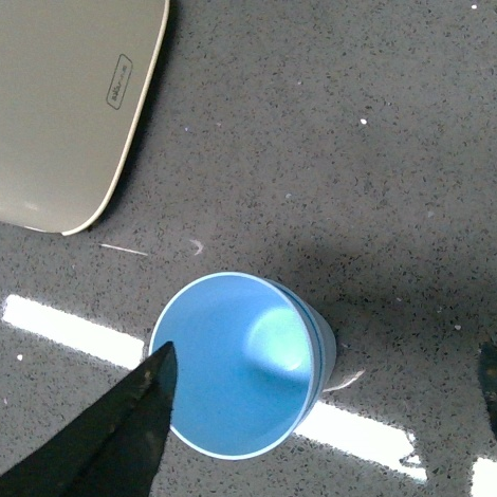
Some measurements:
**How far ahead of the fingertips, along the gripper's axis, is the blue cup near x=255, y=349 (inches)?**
Close to 5.0 in.

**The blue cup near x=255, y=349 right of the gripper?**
nope

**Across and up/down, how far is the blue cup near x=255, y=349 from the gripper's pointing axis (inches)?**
It's 1.1 in left and 4.5 in down in the gripper's frame.

